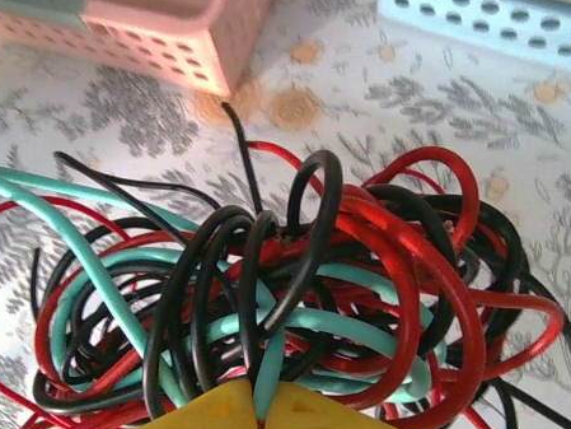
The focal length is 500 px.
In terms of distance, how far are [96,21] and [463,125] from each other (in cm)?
19.9

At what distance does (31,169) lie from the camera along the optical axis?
29.9 centimetres

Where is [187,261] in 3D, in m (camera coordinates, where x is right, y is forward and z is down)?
(-0.021, 0.103, 0.010)

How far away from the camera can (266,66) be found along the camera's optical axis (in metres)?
0.302

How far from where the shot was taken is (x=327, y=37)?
304 millimetres

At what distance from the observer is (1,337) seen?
0.273m

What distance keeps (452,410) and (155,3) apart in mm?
305

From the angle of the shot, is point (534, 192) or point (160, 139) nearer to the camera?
point (534, 192)

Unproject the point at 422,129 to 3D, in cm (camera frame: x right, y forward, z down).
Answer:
(7.7, 28.4, -4.8)

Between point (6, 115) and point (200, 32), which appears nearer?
point (200, 32)

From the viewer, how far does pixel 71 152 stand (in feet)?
0.984

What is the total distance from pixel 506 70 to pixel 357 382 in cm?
23.9

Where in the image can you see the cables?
(275, 298)

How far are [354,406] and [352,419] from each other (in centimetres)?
2.6

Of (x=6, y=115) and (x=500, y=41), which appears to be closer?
(x=500, y=41)

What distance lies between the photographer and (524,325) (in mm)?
252

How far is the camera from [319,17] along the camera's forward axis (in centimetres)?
30.8

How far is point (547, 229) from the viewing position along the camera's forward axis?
264mm
